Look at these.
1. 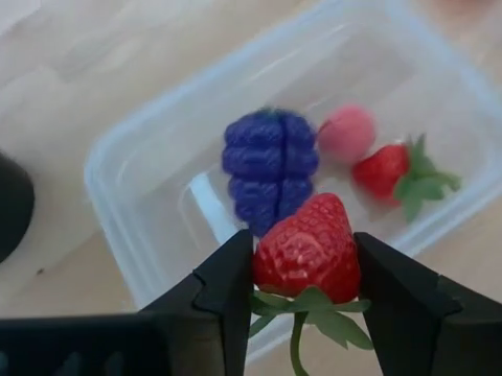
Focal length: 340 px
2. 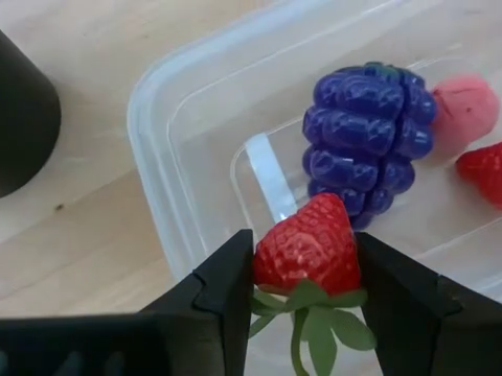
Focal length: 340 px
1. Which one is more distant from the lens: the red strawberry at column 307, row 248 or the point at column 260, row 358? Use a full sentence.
Between the red strawberry at column 307, row 248 and the point at column 260, row 358, the one lying at greater depth is the point at column 260, row 358.
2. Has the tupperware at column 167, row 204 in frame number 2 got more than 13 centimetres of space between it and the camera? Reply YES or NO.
YES
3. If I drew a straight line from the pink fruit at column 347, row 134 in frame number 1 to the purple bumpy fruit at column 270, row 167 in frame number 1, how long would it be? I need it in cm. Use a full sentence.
The real-world distance between the pink fruit at column 347, row 134 in frame number 1 and the purple bumpy fruit at column 270, row 167 in frame number 1 is approximately 4.9 centimetres.
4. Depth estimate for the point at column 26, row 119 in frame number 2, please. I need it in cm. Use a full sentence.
The point at column 26, row 119 in frame number 2 has a depth from the camera of 16.5 centimetres.
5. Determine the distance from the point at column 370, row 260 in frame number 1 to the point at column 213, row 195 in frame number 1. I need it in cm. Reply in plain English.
Straight-line distance, the point at column 370, row 260 in frame number 1 to the point at column 213, row 195 in frame number 1: 12.8 centimetres.
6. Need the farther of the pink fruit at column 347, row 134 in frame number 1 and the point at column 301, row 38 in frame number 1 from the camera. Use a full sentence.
Given the pink fruit at column 347, row 134 in frame number 1 and the point at column 301, row 38 in frame number 1, the farther one from the lens is the point at column 301, row 38 in frame number 1.
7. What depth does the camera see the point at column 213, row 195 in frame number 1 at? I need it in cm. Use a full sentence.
Along the camera's viewing axis, the point at column 213, row 195 in frame number 1 is 20.1 centimetres out.
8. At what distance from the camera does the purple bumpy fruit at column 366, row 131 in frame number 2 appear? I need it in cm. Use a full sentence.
The z-distance from the camera to the purple bumpy fruit at column 366, row 131 in frame number 2 is 11.1 centimetres.
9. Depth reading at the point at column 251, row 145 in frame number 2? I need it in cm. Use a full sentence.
The point at column 251, row 145 in frame number 2 sits 16.5 centimetres from the camera.
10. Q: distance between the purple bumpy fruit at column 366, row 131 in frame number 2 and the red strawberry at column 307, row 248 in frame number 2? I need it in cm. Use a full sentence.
The purple bumpy fruit at column 366, row 131 in frame number 2 and the red strawberry at column 307, row 248 in frame number 2 sit about 5.0 centimetres from each other.
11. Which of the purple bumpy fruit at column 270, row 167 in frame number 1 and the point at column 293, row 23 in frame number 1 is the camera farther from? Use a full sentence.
Comparing the purple bumpy fruit at column 270, row 167 in frame number 1 with the point at column 293, row 23 in frame number 1, the object at greater depth is the point at column 293, row 23 in frame number 1.
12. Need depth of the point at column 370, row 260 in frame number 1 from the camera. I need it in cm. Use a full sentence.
The estimated depth of the point at column 370, row 260 in frame number 1 from the camera is 8.5 centimetres.
